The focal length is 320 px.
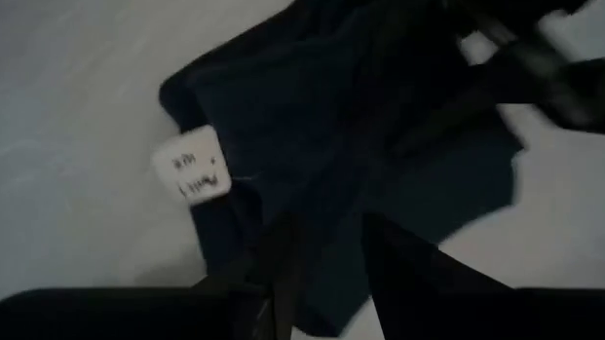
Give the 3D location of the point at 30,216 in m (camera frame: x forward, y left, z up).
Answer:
(0.185, 0.159, -0.027)

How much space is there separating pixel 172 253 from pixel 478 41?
0.771 feet

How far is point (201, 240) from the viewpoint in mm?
198

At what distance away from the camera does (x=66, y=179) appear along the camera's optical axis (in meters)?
0.187

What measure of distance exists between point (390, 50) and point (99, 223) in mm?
207

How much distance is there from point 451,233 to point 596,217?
128 mm

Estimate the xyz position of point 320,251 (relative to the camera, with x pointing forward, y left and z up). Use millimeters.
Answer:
(204, -11, -53)

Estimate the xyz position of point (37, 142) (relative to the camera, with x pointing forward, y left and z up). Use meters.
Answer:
(0.184, 0.153, 0.016)

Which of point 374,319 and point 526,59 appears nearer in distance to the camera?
point 526,59

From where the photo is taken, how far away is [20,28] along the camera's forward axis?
7.08 inches

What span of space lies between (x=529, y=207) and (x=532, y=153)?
0.041 meters

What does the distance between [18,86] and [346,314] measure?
0.241 metres

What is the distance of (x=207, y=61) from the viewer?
0.636 ft

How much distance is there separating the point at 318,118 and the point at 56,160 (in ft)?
0.516

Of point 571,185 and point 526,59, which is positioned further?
point 571,185

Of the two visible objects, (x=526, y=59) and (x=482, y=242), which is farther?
(x=482, y=242)

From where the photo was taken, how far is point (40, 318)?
35mm

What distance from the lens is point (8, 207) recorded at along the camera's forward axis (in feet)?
0.600

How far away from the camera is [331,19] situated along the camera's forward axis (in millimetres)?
199

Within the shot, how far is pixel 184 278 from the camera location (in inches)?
7.82

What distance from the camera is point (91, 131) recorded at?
0.187 metres
